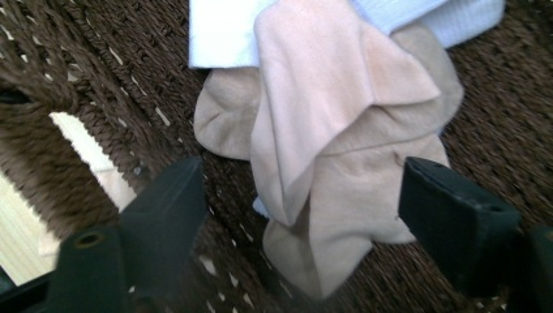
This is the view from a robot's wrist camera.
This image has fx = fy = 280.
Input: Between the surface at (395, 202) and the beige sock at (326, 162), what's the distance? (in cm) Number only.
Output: 4
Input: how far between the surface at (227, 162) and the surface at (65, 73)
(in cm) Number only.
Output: 10
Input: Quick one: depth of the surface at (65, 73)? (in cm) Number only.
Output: 13
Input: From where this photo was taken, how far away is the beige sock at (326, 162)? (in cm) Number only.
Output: 17
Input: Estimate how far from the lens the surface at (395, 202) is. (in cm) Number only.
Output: 16
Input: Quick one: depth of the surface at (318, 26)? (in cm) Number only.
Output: 15
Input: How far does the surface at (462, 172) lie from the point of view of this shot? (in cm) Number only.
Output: 19
